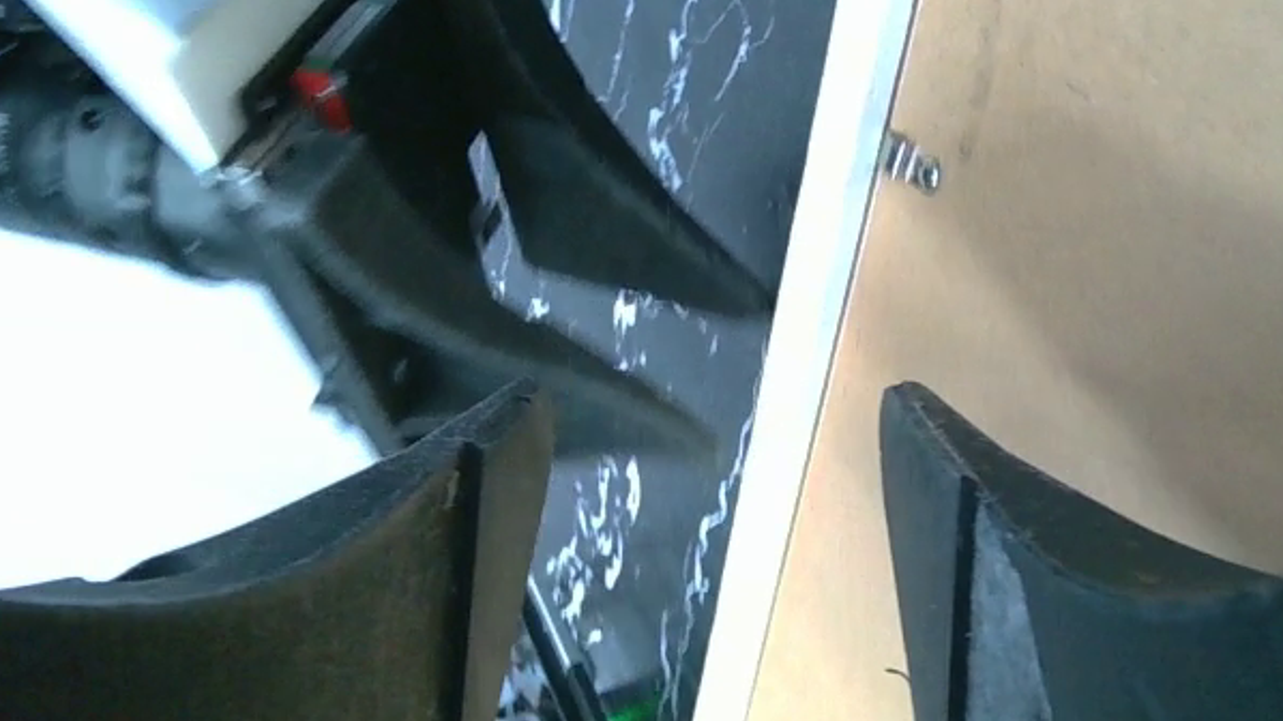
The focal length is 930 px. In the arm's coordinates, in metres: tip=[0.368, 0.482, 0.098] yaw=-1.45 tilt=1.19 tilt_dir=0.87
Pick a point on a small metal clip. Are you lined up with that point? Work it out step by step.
Small metal clip: pixel (912, 166)
Going straight down, the gripper lands at: (1022, 356)
Gap right in the picture ~ -0.030 m
Gap up in the picture ~ 0.039 m
Picture right, in the arm's axes = (cos(yaw), sin(yaw)) = (cos(-1.45), sin(-1.45)) = (0.121, -0.993)
Picture up, in the arm's axes = (-sin(yaw), cos(yaw)) = (0.993, 0.121)
Move = gap right * picture right + gap up * picture up = -0.030 * (0.121, -0.993) + 0.039 * (0.993, 0.121) = (0.035, 0.035) m
Goal = tip + move = (0.368, 0.482) + (0.035, 0.035) = (0.403, 0.517) m
Length of the move = sqrt(0.035**2 + 0.035**2) = 0.049 m
Lined up (within 0.02 m)? 0.049 >= 0.02, so no
